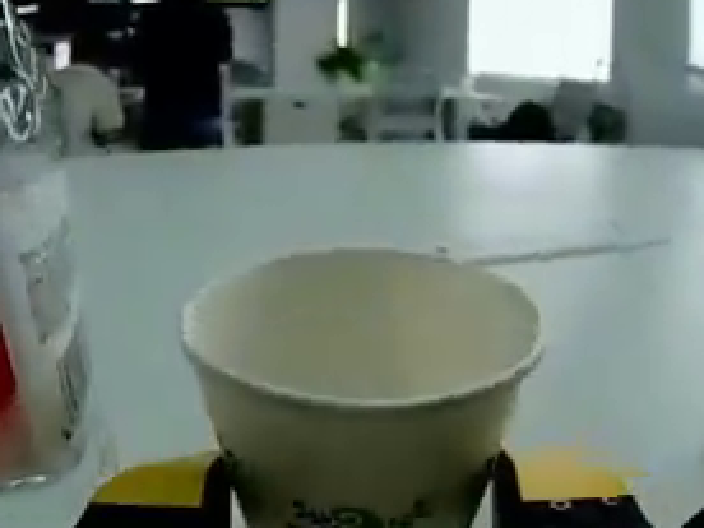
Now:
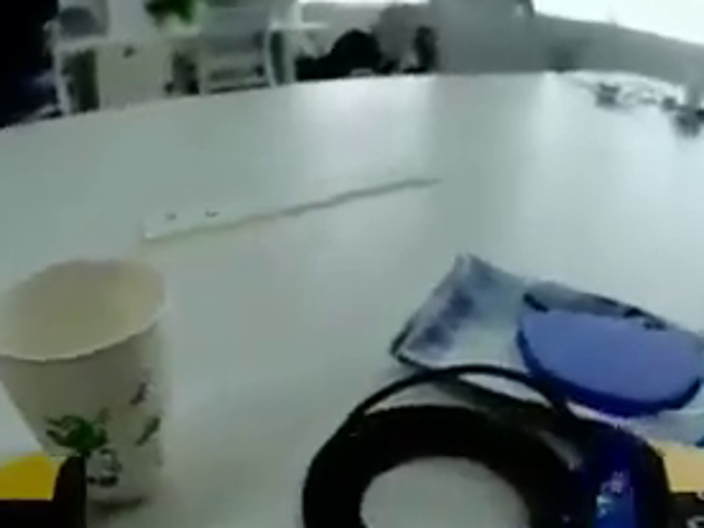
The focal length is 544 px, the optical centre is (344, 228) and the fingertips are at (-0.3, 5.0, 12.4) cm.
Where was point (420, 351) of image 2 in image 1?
out of view
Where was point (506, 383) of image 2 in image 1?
out of view
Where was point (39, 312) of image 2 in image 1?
[284, 325]
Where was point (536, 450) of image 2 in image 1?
out of view
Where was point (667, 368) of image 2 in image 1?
out of view
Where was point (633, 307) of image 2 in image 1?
out of view
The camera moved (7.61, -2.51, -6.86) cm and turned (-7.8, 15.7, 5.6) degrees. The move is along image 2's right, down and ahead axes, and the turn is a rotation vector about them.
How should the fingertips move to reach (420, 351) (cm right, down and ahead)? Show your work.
Match in image 1: out of view, so can't triangulate
Depth ≈ 26.9 cm
Right of the camera = (x - centre x) * depth / focal length = (420 - 344) * 26.9 / 544 = 3.8 cm
Down from the camera = (y - centre y) * depth / focal length = (351 - 228) * 26.9 / 544 = 6.1 cm
Offset = (right, down, depth) - fingertips = (3.8, 6.1, 26.9) - (-0.3, 5.0, 12.4) = (4.1, 1.1, 14.5) cm
Would the fingertips close on that exact spot? no
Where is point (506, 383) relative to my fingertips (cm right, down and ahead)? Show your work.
Match in image 1: out of view, so can't triangulate
Depth ≈ 24.1 cm
Right of the camera ≈ 7.6 cm
Down from the camera ≈ 7.3 cm
Offset = (right, down, depth) - fingertips = (7.6, 7.3, 24.1) - (-0.3, 5.0, 12.4) = (7.9, 2.3, 11.7) cm
Would the fingertips close on that exact spot? no
